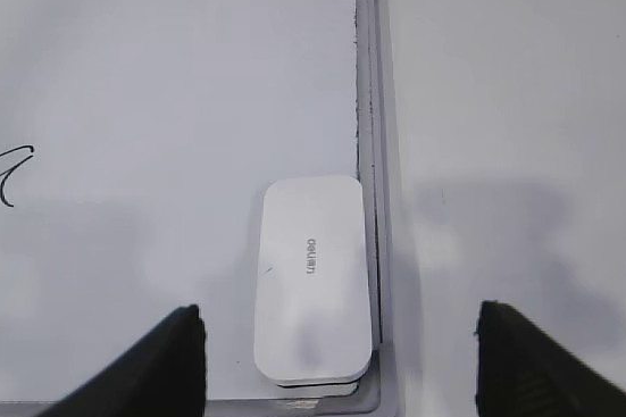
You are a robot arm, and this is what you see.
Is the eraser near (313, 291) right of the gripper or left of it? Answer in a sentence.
Aligning the TCP with the eraser near (313, 291) requires a shift to the left.

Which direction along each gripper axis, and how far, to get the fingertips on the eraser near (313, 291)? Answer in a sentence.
Move the gripper 11 mm left, 83 mm down and 156 mm forward.

